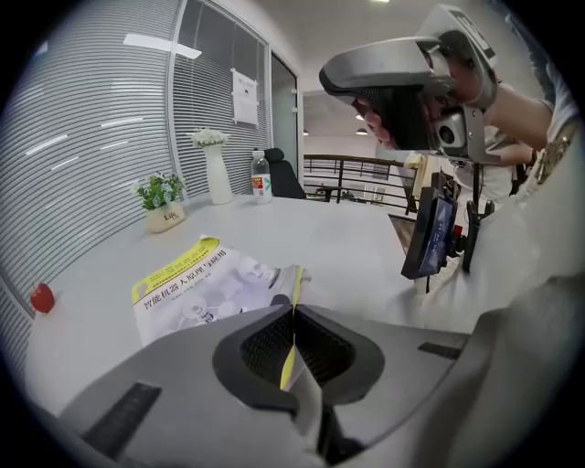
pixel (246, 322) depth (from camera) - 7.2 cm
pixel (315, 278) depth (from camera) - 19.0 cm
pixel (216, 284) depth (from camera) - 16.8 cm
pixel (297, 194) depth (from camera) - 135.1 cm
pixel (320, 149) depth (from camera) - 400.0 cm
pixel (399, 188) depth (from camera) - 293.2 cm
